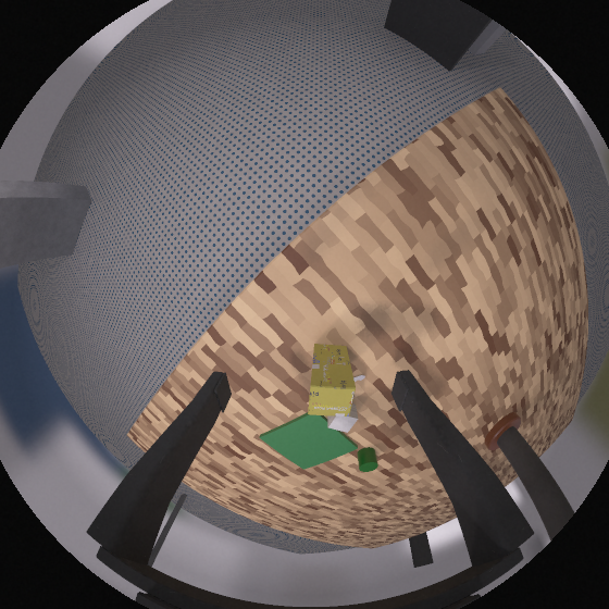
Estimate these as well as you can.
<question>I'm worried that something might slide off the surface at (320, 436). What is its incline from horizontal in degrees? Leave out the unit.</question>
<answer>0</answer>
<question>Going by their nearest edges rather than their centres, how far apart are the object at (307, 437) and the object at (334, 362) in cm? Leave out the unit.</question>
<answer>5.9</answer>
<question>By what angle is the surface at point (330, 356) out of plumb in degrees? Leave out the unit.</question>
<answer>0</answer>
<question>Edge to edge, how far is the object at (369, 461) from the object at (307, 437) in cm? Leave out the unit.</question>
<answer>1.2</answer>
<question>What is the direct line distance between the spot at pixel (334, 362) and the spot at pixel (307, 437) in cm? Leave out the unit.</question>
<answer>14.6</answer>
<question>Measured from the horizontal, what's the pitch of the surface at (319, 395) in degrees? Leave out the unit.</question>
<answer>0</answer>
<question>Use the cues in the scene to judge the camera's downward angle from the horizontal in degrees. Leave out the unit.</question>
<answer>75</answer>
